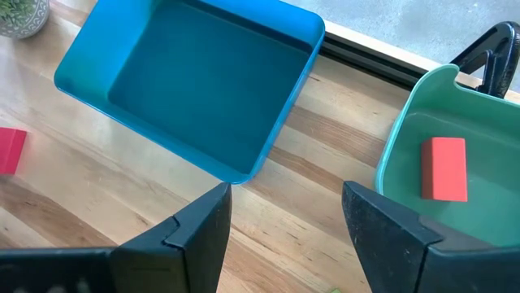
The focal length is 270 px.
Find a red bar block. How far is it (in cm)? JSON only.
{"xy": [443, 150], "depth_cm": 25.5}
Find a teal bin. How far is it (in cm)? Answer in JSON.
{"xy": [450, 111], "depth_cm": 27.9}
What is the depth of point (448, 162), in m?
0.25
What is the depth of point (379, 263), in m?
0.08
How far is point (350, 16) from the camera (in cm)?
122.5
